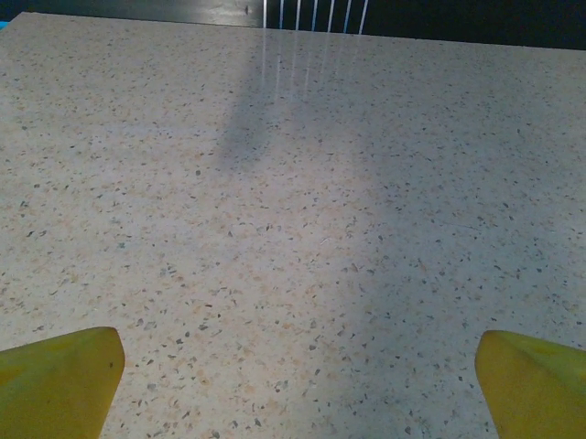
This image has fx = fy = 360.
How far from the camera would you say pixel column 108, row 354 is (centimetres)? approx. 8.7 cm
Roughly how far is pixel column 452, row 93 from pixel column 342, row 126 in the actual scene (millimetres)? approx. 131 mm
